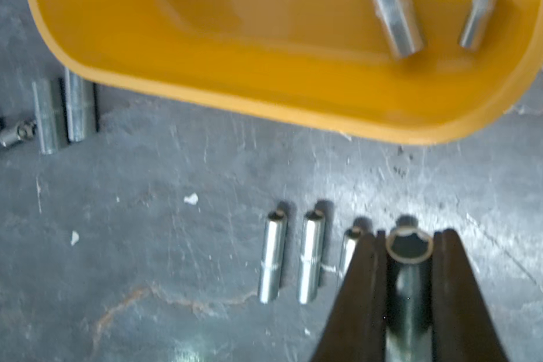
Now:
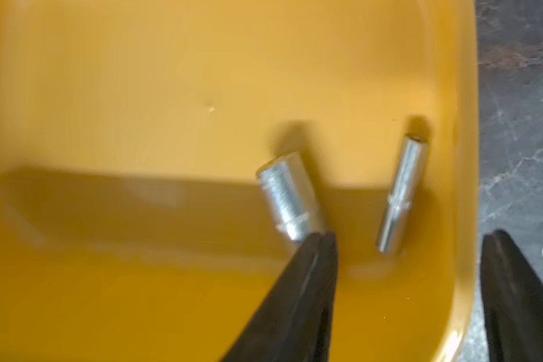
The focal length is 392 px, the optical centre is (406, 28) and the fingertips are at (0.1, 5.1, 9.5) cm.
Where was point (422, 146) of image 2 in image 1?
out of view
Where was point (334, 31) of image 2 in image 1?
out of view
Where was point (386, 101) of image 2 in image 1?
out of view
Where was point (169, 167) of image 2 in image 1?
out of view
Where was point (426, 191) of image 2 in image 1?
out of view
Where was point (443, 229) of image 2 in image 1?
[522, 33]
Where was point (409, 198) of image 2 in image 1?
[492, 1]
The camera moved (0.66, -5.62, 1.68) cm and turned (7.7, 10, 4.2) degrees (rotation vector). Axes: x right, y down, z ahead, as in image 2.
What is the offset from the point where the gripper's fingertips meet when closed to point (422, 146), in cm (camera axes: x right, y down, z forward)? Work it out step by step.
Same point in image 1: out of view, so can't triangulate
Depth by eye ≈ 16.8 cm
Right of the camera ≈ 0.7 cm
Down from the camera ≈ 4.7 cm
From the fingertips = (right, down, depth) - fingertips = (0.7, 4.7, 16.8) - (0.1, 5.1, 9.5) = (0.6, -0.4, 7.3) cm
Is that point where the fingertips would close? no
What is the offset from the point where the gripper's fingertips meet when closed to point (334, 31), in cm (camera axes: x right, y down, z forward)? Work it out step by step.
Same point in image 1: out of view, so can't triangulate
Depth by eye ≈ 18.2 cm
Right of the camera = (x - centre x) · depth / focal length = (334 - 406) · 18.2 / 392 = -3.3 cm
Down from the camera = (y - centre y) · depth / focal length = (31 - 28) · 18.2 / 392 = 0.1 cm
From the fingertips = (right, down, depth) - fingertips = (-3.3, 0.1, 18.2) - (0.1, 5.1, 9.5) = (-3.4, -5.0, 8.7) cm
Is that point where the fingertips would close? no
